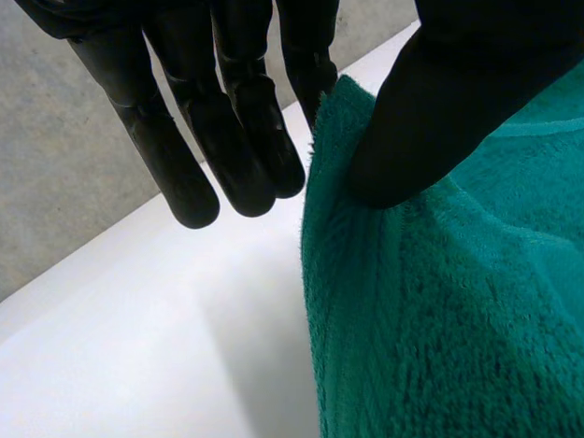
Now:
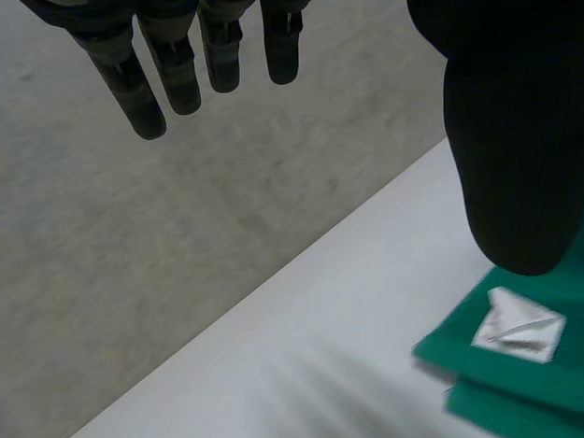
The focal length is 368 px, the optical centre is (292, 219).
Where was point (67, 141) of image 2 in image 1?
out of view
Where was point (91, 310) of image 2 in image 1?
[80, 132]
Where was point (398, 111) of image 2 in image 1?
out of view
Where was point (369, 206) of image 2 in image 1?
[378, 53]
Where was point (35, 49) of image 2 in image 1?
out of view
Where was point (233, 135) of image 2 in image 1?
out of view
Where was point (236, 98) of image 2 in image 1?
out of view
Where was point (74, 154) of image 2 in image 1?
out of view
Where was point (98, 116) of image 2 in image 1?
out of view
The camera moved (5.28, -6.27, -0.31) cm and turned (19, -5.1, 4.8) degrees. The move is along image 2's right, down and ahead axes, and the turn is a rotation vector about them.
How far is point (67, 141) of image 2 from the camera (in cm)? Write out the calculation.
Match in image 1: out of view, so can't triangulate
Estimated depth: about 57.5 cm
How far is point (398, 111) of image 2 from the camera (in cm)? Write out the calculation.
Match in image 1: out of view, so can't triangulate
Estimated depth: about 81.5 cm
